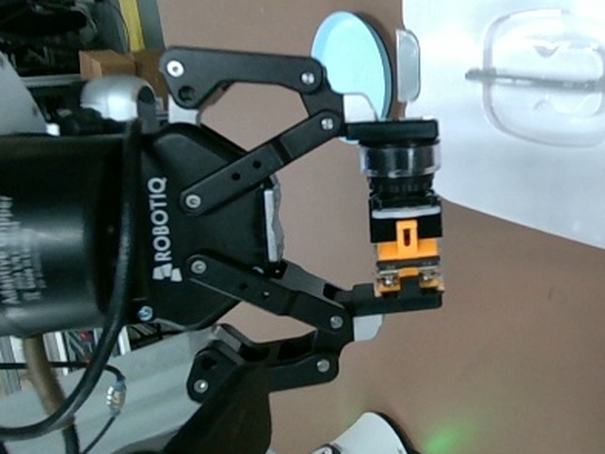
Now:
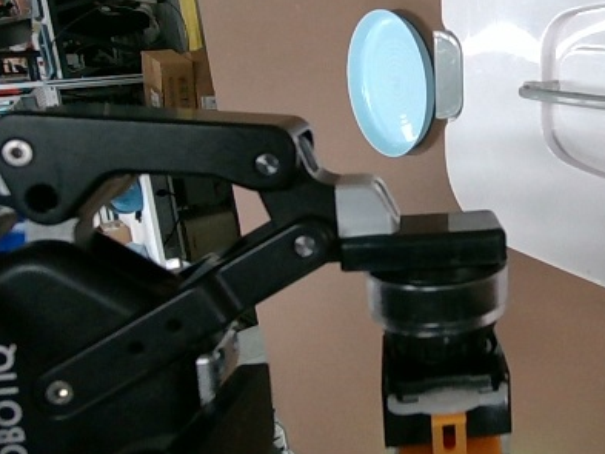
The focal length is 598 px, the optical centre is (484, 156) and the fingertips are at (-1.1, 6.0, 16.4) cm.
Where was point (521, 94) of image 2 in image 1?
[466, 78]
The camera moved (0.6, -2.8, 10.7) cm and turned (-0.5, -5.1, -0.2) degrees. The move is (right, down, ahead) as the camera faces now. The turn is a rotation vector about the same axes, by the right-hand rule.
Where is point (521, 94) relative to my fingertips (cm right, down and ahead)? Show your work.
Match in image 1: (466, 78)
Lens distortion: small, but there's too little parallax to triangulate reliably
Depth ≈ 35.7 cm
Right of the camera = (x − centre x) × depth / focal length = (521 − 484) × 35.7 / 598 = 2.2 cm
Down from the camera = (y − centre y) × depth / focal length = (94 − 156) × 35.7 / 598 = -3.7 cm
From the fingertips = (right, down, depth) − fingertips = (2.2, -3.7, 35.7) − (-1.1, 6.0, 16.4) = (3.3, -9.7, 19.3) cm
If I closed now, would that point be between the fingertips? no
